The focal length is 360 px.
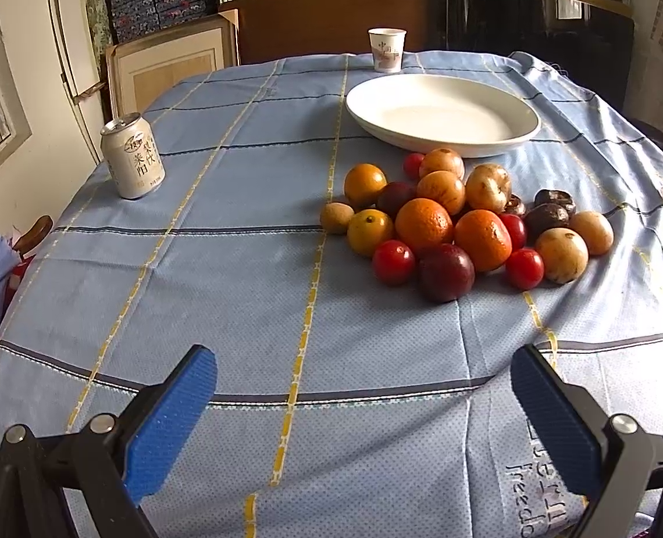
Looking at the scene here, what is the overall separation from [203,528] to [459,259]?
0.718 ft

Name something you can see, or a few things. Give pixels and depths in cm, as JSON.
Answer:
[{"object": "blue checked tablecloth", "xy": [228, 273], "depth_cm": 27.9}]

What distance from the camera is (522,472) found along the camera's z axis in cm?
13.6

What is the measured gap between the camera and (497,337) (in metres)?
0.207

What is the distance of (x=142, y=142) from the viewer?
34.2 cm

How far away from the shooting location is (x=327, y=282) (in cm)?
26.2

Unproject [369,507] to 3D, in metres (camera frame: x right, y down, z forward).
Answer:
(0.015, 0.108, 0.135)

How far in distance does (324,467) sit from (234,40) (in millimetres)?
1499

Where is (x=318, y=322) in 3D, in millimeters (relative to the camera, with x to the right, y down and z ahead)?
(-9, 35, 235)

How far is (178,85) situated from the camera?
0.674m

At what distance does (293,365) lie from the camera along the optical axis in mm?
211

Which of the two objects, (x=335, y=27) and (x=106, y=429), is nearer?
(x=106, y=429)

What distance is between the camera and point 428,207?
0.817ft

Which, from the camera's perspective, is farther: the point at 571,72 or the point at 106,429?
the point at 571,72

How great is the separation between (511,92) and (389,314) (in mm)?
541

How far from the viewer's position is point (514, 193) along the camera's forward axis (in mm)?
326

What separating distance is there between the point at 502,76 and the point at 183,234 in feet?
2.168

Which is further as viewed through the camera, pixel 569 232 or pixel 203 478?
pixel 569 232
